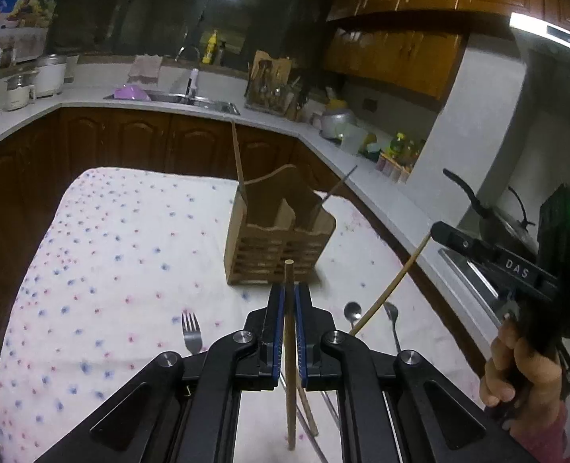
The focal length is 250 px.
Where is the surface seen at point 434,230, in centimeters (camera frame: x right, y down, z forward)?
(13.7, -0.1, 19.6)

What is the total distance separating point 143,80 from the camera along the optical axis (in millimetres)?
1265

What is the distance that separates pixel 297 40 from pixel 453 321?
2058mm

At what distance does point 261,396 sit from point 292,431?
4.73 inches

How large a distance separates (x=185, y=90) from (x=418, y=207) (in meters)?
1.619

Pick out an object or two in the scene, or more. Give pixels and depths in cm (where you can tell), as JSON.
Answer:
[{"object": "wooden utensil holder", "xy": [275, 241], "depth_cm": 35.1}, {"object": "fork", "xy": [192, 331], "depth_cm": 28.6}, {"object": "flowered tablecloth", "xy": [120, 253], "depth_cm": 33.5}, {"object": "brown wooden chopstick", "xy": [289, 365]}, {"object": "pale chopstick", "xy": [390, 285]}]

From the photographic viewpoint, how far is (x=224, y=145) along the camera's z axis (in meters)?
1.261

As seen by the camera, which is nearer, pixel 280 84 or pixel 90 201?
pixel 90 201

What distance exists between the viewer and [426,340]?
1.294 ft

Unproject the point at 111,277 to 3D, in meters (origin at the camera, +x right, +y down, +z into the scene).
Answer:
(-0.257, 0.069, 0.295)

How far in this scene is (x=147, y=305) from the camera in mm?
289

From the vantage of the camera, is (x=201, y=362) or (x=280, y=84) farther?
(x=280, y=84)

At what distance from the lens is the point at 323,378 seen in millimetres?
61

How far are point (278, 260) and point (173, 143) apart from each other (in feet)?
3.606

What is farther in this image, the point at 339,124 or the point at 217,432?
the point at 339,124

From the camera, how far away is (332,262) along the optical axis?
0.515 meters

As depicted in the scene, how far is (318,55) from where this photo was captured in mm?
1638

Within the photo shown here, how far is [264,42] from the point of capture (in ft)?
4.845
